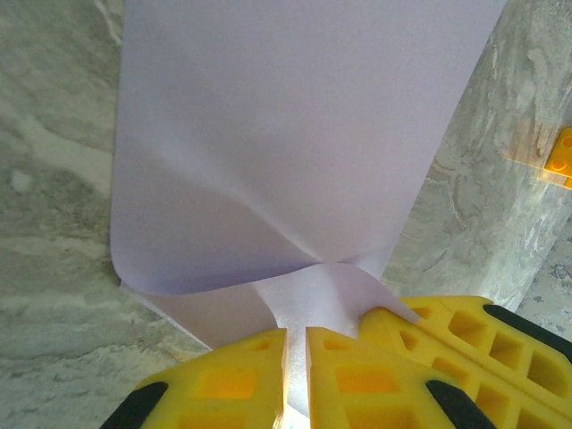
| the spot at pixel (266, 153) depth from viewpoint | 7.5 cm |
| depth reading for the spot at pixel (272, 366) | 6.8 cm |
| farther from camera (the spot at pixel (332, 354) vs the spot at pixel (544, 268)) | the spot at pixel (544, 268) |
